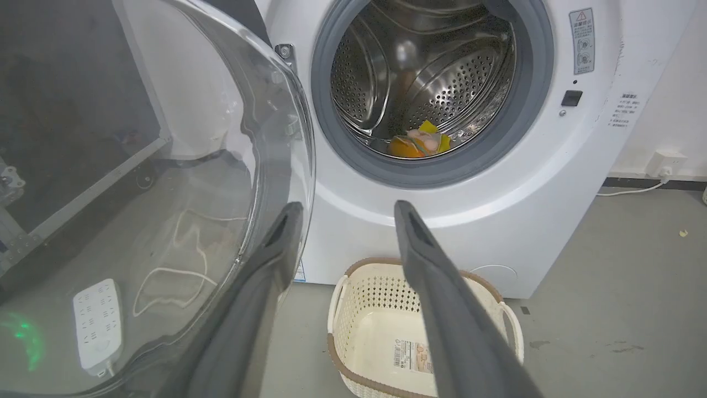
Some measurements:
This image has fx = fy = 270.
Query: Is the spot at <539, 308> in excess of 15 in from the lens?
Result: Yes
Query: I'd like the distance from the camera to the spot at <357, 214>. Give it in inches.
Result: 20.7 in
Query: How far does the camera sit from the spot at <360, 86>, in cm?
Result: 76.4 cm
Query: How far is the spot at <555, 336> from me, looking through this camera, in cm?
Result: 57.6 cm
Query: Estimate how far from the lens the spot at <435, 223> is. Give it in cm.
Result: 51.8 cm
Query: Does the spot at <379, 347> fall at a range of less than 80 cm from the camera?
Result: Yes
